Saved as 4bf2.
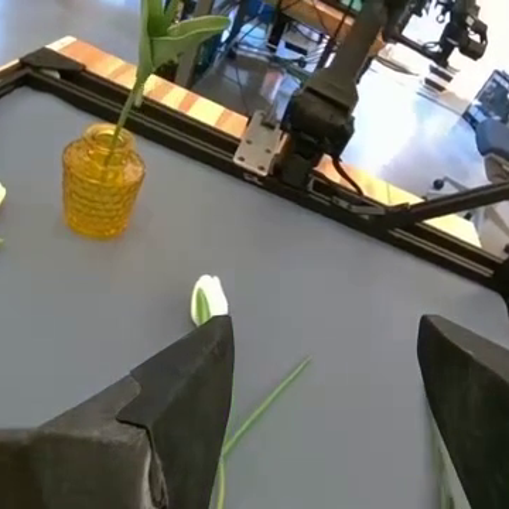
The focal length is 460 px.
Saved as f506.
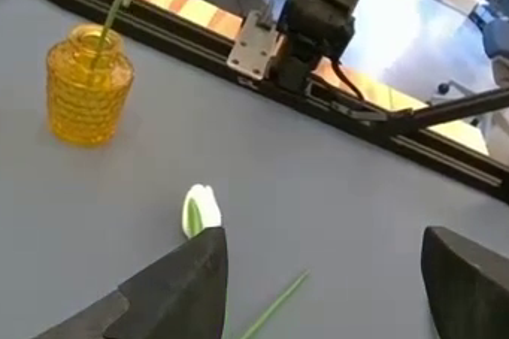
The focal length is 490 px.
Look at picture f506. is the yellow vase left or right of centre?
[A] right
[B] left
[B] left
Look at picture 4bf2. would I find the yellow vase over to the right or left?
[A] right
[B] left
[B] left
